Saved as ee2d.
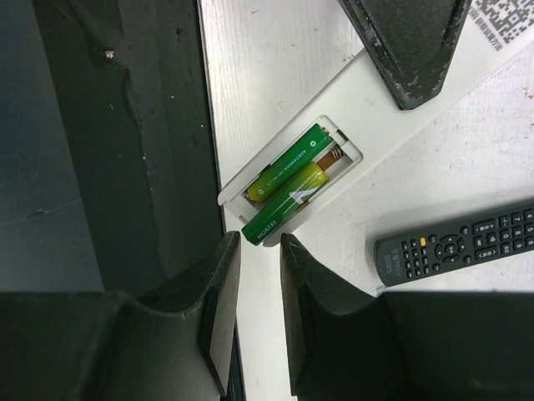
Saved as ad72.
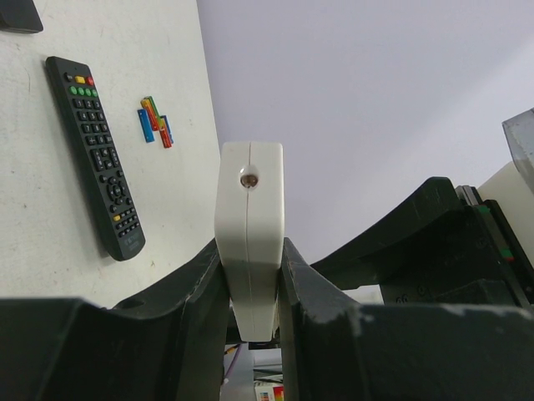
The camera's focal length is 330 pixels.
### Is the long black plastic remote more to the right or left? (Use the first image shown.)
right

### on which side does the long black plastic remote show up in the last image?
left

